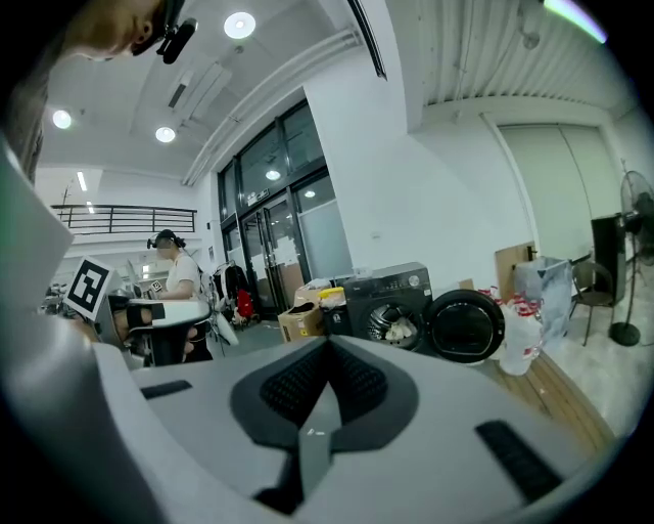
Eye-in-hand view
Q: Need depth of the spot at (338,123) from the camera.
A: Close to 73.3 in.
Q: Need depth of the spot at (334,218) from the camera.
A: Close to 95.9 in.
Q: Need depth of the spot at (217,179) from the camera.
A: Close to 154.6 in.
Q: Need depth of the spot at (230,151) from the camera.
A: Close to 134.4 in.
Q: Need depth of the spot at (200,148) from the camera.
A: Close to 124.5 in.
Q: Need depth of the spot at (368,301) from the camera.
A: Close to 40.6 in.
